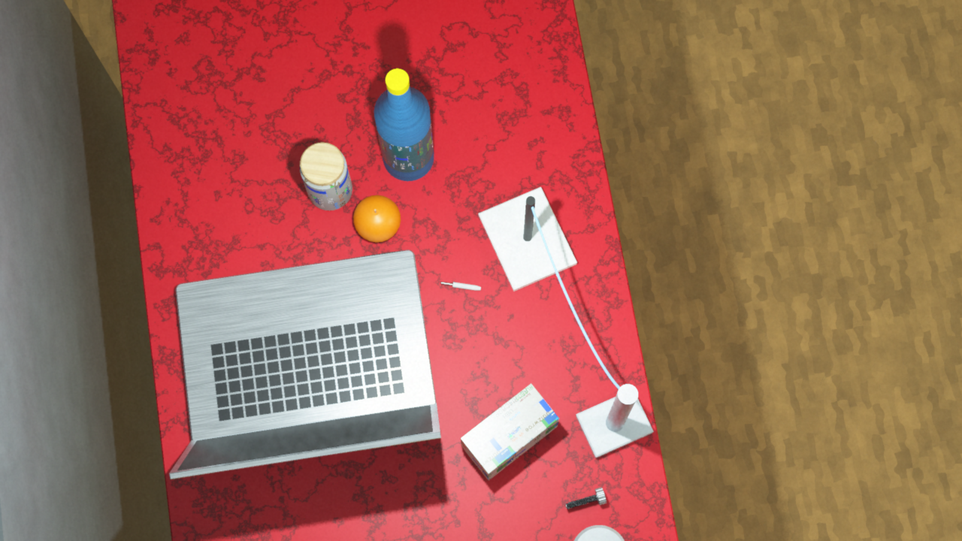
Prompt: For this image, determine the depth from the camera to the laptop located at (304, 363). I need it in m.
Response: 2.24 m

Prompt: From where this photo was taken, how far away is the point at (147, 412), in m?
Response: 2.75 m

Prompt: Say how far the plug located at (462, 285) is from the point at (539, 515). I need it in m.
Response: 0.35 m

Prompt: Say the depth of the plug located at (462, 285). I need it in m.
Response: 2.27 m

